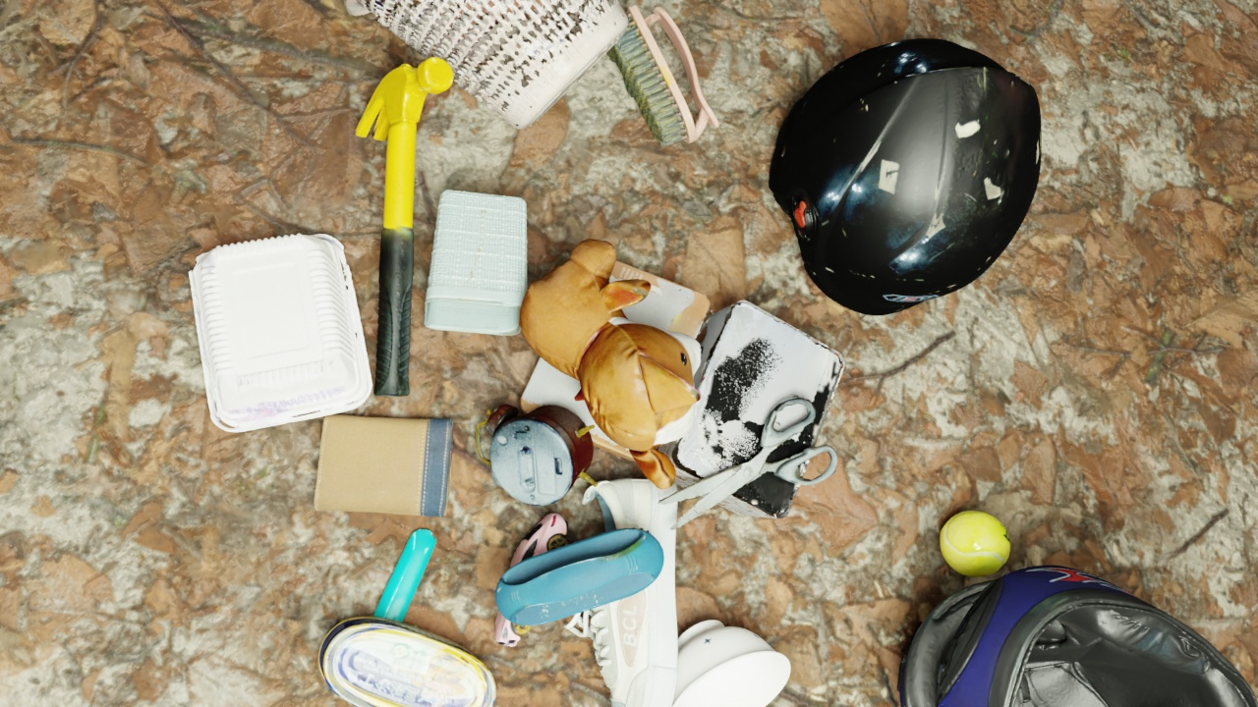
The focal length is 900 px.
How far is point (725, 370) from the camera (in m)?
0.80
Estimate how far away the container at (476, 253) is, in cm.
83.3
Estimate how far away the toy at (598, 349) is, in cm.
75.0
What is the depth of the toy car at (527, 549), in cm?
79.8
